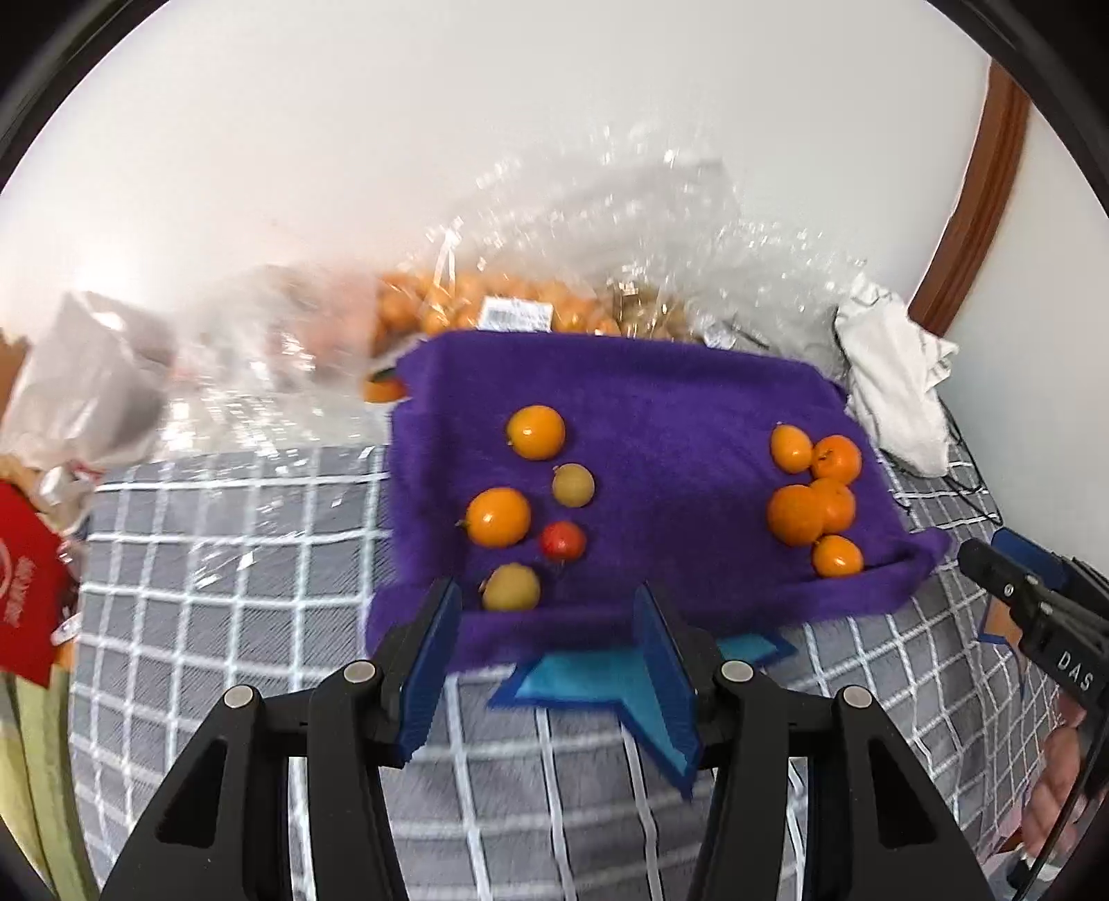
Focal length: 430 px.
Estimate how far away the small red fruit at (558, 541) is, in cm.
22.4
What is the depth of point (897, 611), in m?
0.227
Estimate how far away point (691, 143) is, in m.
0.297
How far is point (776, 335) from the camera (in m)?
0.364
